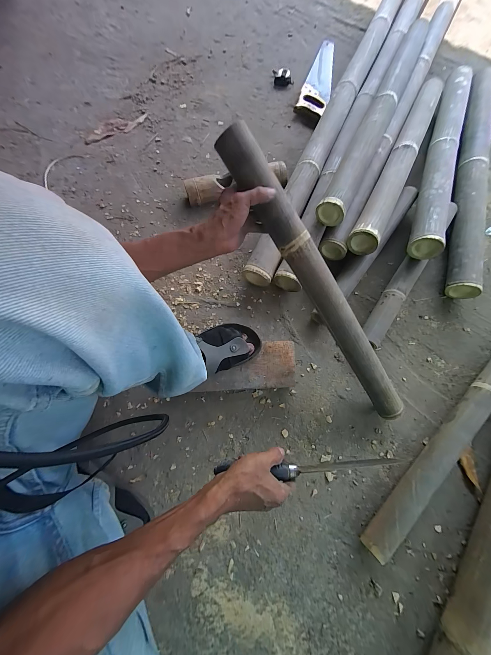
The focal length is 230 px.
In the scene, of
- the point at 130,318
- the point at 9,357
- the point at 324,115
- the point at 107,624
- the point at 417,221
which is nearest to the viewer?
the point at 9,357

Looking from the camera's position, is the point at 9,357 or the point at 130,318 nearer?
the point at 9,357

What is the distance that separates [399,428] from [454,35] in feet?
6.466

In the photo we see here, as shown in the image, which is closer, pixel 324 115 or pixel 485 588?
pixel 485 588

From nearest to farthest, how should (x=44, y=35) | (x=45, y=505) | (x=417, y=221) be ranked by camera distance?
(x=45, y=505) < (x=417, y=221) < (x=44, y=35)

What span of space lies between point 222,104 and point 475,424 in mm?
1393

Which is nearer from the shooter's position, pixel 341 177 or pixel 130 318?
pixel 130 318

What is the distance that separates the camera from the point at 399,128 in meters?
0.861

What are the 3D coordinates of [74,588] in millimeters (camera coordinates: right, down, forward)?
(-169, 257, 229)

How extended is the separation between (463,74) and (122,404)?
175.8 cm

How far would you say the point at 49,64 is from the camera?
3.184 ft

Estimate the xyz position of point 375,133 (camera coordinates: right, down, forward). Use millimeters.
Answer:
(409, -610, 733)

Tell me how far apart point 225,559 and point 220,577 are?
1.36 inches

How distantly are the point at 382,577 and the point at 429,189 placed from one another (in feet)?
3.416

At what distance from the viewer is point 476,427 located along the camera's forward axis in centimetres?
58.1

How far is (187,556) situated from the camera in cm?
53.1

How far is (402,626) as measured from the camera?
1.658 feet

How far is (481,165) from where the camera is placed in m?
0.790

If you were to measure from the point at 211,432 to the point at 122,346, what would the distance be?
49.6 cm

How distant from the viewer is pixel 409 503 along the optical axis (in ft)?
1.706

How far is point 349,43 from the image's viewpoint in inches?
44.79

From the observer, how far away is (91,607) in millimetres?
222

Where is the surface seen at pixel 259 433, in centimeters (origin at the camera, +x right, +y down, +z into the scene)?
(3.8, 27.7, 60.7)
